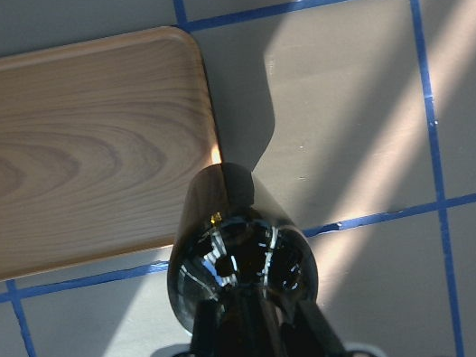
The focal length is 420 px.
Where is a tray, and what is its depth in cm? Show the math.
Location: (70, 147)
Opposite edges: (49, 49), (90, 260)
Size in the image = sqrt((90 - 49)^2 + (260 - 49)^2) = 215 px
Real size ≈ 22.4 cm
Depth = focal length * real size / size in the image = 420 * 22.4 / 215 = 43.8 cm
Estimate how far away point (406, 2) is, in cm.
43.8
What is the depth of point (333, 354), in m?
0.12
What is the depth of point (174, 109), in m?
0.43
